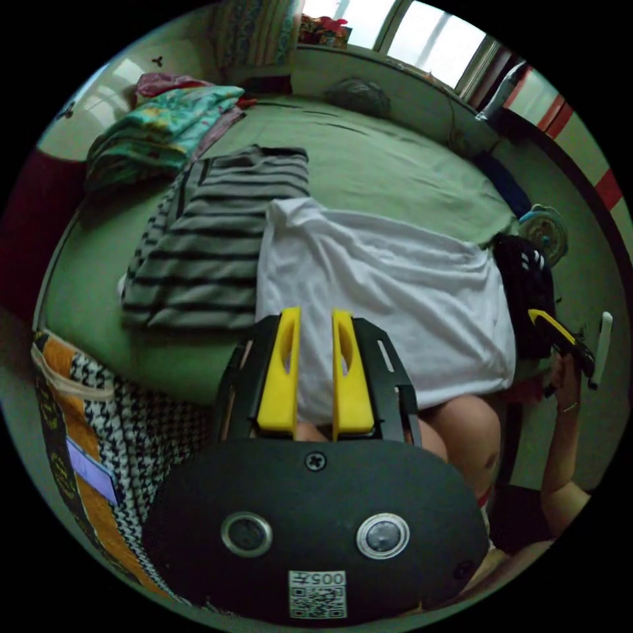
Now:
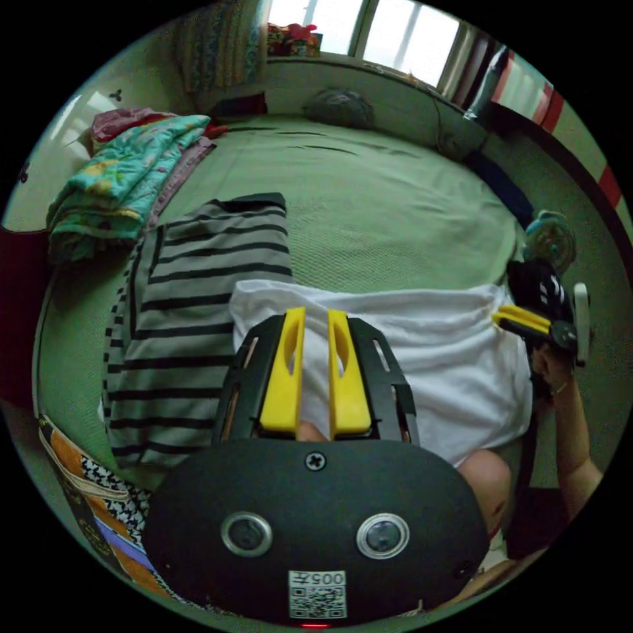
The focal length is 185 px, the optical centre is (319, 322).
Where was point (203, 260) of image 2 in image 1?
[246, 176]
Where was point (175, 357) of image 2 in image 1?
[214, 228]
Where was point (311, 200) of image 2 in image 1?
[327, 160]
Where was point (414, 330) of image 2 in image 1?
[402, 254]
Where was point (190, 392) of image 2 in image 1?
[220, 256]
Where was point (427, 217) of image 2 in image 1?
[422, 187]
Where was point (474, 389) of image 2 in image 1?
[455, 314]
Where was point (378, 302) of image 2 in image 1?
[373, 222]
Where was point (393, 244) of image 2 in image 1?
[390, 196]
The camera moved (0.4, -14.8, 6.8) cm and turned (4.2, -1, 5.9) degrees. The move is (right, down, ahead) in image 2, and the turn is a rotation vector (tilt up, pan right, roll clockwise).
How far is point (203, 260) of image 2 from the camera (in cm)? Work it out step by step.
Same point in image 1: (246, 176)
Lens distortion: too large to triangulate
Estimated depth ≈ 21.7 cm
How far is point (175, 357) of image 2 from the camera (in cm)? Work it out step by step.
Same point in image 1: (214, 228)
Lens distortion: too large to triangulate
Estimated depth ≈ 17.7 cm
